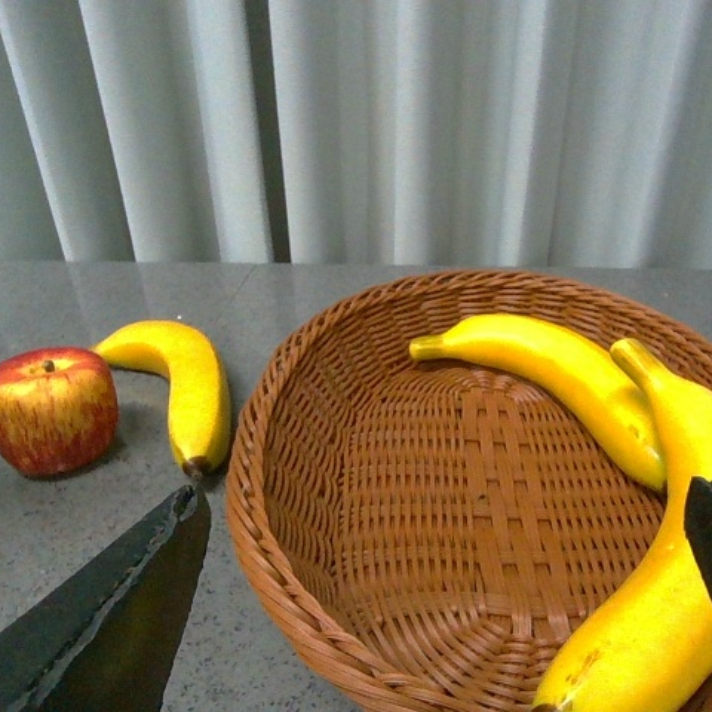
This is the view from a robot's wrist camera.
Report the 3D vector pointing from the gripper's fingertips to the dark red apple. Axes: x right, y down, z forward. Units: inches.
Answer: (-7.4, -0.1, 8.6)
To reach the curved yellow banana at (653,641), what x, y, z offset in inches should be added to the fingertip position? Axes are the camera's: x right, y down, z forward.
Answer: (3.2, 2.7, 3.6)
